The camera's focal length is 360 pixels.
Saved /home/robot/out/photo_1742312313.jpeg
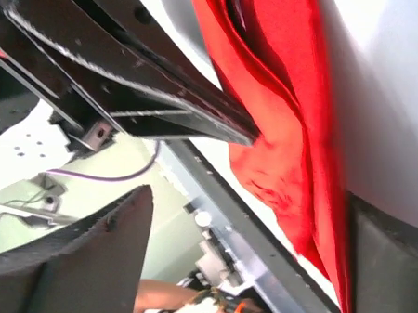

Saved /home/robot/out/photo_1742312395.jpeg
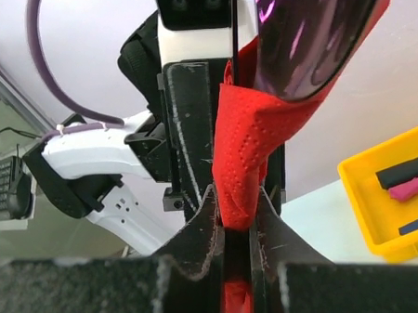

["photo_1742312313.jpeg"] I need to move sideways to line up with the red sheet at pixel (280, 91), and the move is 1.6 centimetres right.
